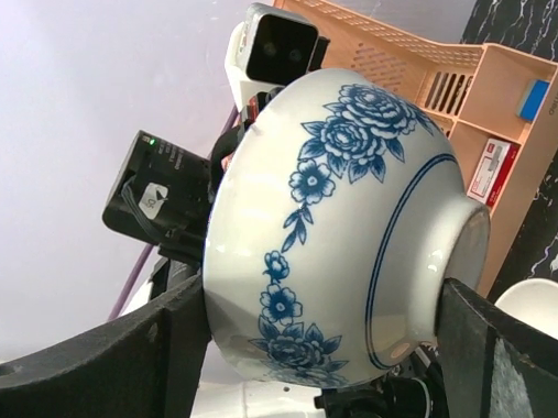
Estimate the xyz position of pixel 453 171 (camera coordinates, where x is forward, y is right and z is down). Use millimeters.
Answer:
(141, 53, -12)

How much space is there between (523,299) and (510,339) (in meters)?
0.36

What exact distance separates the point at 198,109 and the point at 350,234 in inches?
24.41

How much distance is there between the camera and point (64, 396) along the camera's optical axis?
73mm

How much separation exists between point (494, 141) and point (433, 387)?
11.59 inches

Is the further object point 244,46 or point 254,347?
point 244,46

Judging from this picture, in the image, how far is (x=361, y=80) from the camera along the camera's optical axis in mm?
149

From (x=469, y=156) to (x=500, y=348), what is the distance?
469 millimetres

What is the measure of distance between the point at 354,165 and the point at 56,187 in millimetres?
683

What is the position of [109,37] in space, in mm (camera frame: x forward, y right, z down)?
(667, -217, -222)

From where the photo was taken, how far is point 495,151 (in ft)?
1.61

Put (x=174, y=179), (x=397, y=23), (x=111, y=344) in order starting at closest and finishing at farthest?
(x=111, y=344) → (x=174, y=179) → (x=397, y=23)

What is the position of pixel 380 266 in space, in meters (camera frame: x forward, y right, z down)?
(0.123, 0.027, 0.015)

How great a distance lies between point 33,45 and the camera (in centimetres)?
66.1

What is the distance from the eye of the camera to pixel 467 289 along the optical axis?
0.12m

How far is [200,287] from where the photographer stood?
138 millimetres

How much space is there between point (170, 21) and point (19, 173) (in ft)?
0.96

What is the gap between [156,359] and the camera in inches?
4.21

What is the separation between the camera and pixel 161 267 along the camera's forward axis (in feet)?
1.37

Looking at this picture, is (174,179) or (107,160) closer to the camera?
(174,179)

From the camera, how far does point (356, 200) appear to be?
0.12 m

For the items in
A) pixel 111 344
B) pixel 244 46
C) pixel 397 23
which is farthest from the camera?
pixel 397 23

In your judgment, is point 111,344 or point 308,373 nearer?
point 111,344
